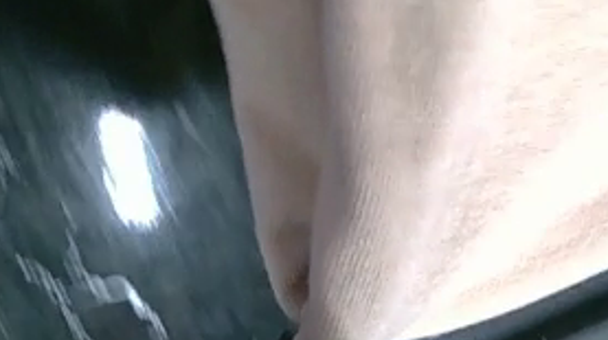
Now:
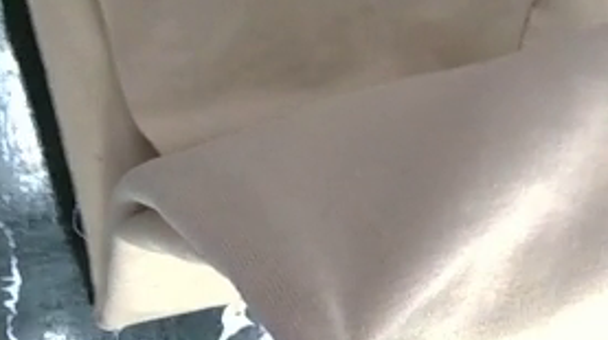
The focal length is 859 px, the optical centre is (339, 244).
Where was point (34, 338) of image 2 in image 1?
out of view
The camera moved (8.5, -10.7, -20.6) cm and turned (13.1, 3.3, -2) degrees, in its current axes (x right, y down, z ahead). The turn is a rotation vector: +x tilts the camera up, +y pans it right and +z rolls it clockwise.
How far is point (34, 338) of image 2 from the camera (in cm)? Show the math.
Match in image 1: out of view, so can't triangulate
Depth ≈ 30.0 cm
